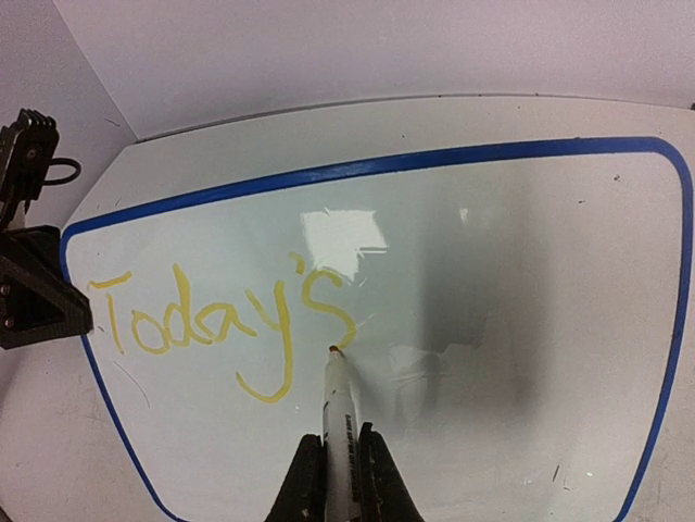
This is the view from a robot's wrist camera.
Prompt: Estimate the distance from the camera to the board @ <488, 283>. A rough figure will do. Tell me briefly.
Response: About 5 inches.

Prompt: Estimate the distance from the camera to the spot at <257, 459>. A rough figure will do. Tell me briefly.
Response: About 7 inches.

Prompt: Estimate the distance from the camera to the spot at <442, 473>. A rough figure will do. Tell me briefly.
Response: About 6 inches.

Prompt: Estimate the distance from the camera to the white marker @ <339, 409>. A rough figure will do. Tell me briefly.
Response: About 4 inches.

Prompt: Estimate the distance from the camera to the spot at <431, 332>. A rough figure will do. Tell me briefly.
Response: About 5 inches.

Prompt: Estimate the distance from the camera to the spot at <99, 325>. A rough figure will do. Tell me briefly.
Response: About 7 inches.

Prompt: Determine whether the spot at <280, 392> is located at a distance greater than 7.9 inches from the camera.
Response: Nope.

Prompt: How much distance lies between the white marker @ <339, 409> and the board @ <488, 283>, point to point? A rough figure will do. Answer in a sentence.
Response: I'd say 3 inches.

